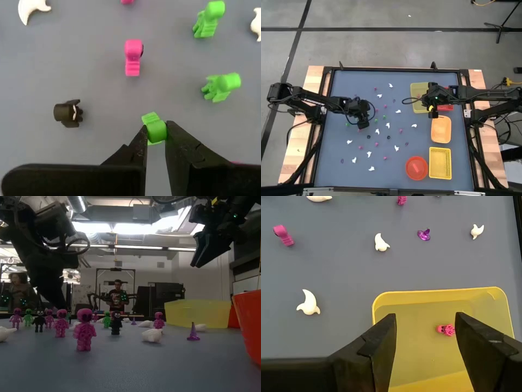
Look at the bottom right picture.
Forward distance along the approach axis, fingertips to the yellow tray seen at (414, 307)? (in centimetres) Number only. 14.9
